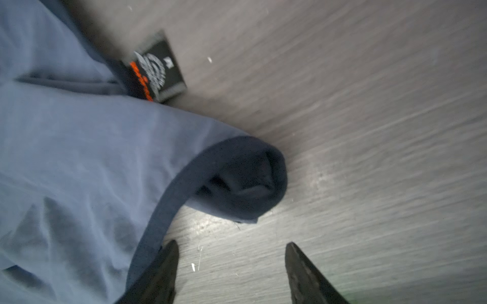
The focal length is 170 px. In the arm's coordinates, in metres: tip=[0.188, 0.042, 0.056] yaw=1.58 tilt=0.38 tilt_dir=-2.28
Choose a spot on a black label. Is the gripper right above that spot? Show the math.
Black label: at (157, 71)
Spot straight below the gripper: (242, 225)
Gap right in the image ~ -0.070 m
Gap up in the image ~ 0.098 m
Image right, in the arm's axes = (cos(yaw), sin(yaw)) = (cos(1.58), sin(1.58)) = (-0.009, 1.000)
Image up, in the arm's axes = (-sin(yaw), cos(yaw)) = (-1.000, -0.009)
Move = gap right * image right + gap up * image up = -0.070 * (-0.009, 1.000) + 0.098 * (-1.000, -0.009) = (-0.097, -0.071) m
New position = tip + move = (0.188, 0.042) + (-0.097, -0.071) = (0.091, -0.029) m
Length of the move = sqrt((-0.097)**2 + (-0.071)**2) = 0.120 m
Lined up (within 0.02 m)? 0.120 >= 0.02, so no
